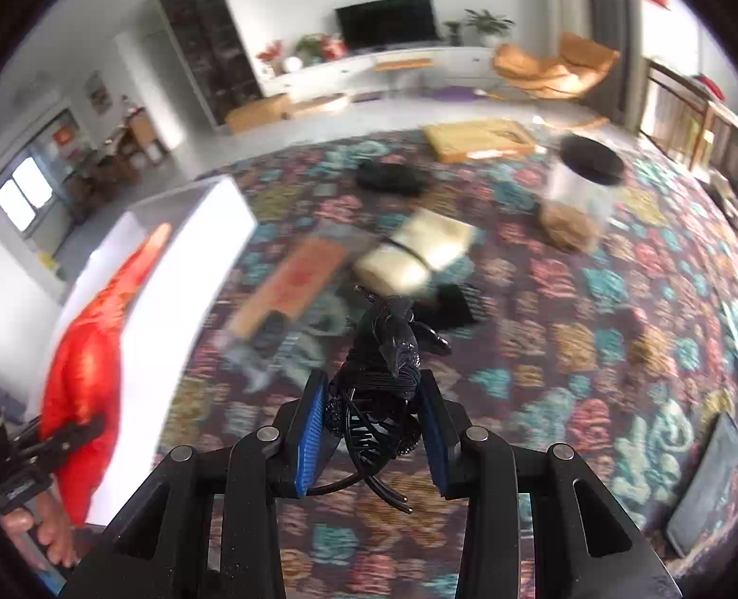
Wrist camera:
Is the bow at pixel column 387, row 358 nearer the camera than the flat plastic packet at pixel column 296, row 277, or is it the reverse?
1: the flat plastic packet
2: the bow
2
I'd like to know which is nearer the camera: the tablecloth at pixel column 587, row 330 or the flat cardboard box at pixel column 478, row 139.
1: the flat cardboard box
2: the tablecloth
2
Please give distance of the spot at column 371, row 152 from the tablecloth at pixel column 587, row 330.
1: 0.734 meters
2: 1.216 meters
3: 0.444 meters
3
